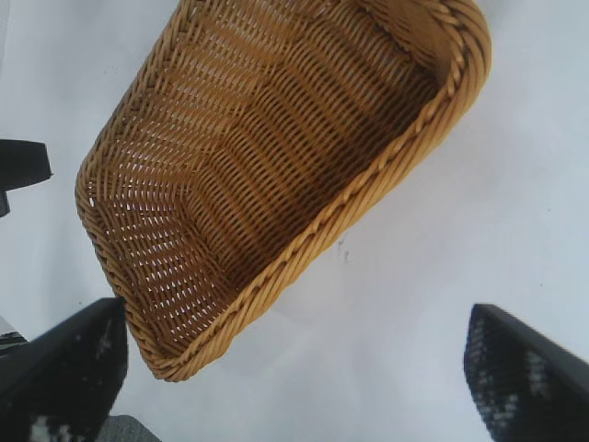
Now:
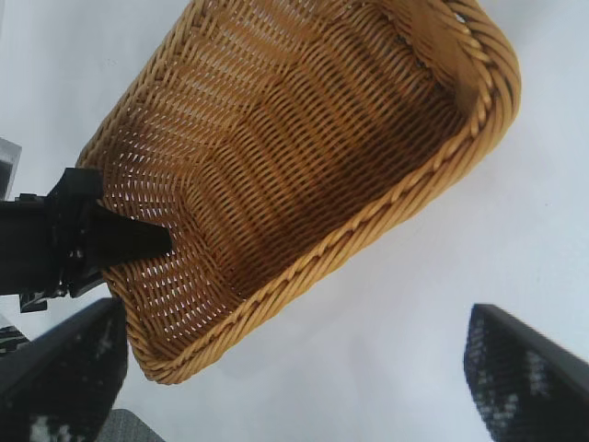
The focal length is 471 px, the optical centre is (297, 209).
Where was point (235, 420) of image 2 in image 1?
[238, 425]
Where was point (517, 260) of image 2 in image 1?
[518, 262]
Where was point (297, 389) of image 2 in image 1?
[300, 394]
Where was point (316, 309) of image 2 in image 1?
[318, 313]
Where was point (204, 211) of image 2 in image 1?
[204, 215]
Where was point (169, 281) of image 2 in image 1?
[174, 285]
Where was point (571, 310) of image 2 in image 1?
[572, 312]
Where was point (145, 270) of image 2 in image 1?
[150, 274]
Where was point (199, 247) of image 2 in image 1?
[201, 251]
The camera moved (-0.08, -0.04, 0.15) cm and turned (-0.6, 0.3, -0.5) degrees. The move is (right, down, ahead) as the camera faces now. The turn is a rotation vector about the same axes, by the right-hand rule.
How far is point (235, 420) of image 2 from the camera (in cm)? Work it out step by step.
Match in image 1: (238, 425)
Lens distortion: small
Without the rotation = (238, 425) rotated by (0.6, -0.3, 0.5) degrees = (234, 419)
Shift in x = 234 − 235 = -1 px, too small to triangulate
Depth by eye ≈ 37.9 cm
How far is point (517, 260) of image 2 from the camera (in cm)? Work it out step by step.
Match in image 1: (518, 262)
Lens distortion: small
Without the rotation = (518, 262) rotated by (0.6, -0.3, 0.5) degrees = (514, 259)
Shift in x = 514 − 517 = -3 px, too small to triangulate
Depth by eye ≈ 25.7 cm
